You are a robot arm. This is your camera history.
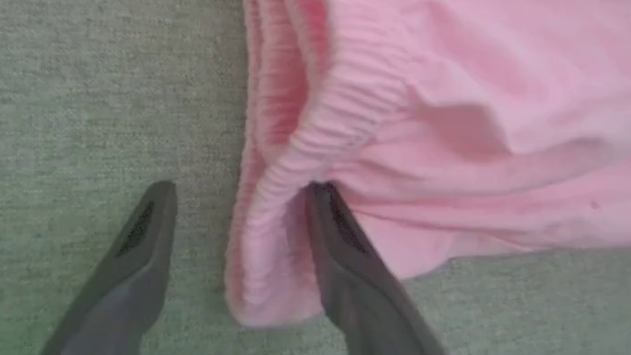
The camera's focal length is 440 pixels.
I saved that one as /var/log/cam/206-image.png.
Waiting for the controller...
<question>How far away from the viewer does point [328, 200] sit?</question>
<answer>0.105 m</answer>
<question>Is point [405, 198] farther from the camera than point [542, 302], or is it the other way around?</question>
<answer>point [542, 302]</answer>
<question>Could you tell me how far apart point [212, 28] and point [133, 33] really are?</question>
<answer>0.022 m</answer>
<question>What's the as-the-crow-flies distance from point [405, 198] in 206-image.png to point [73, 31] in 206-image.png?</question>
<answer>0.095 m</answer>
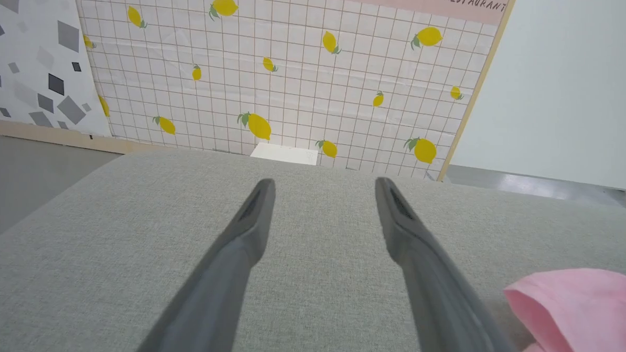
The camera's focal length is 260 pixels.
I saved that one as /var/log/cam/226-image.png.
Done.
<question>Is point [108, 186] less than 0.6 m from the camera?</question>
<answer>yes</answer>
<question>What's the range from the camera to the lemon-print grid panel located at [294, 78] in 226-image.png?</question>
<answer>0.802 m</answer>
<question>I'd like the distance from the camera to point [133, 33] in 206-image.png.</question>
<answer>0.109 m</answer>
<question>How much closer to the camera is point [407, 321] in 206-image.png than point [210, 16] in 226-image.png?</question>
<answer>0.647 m</answer>
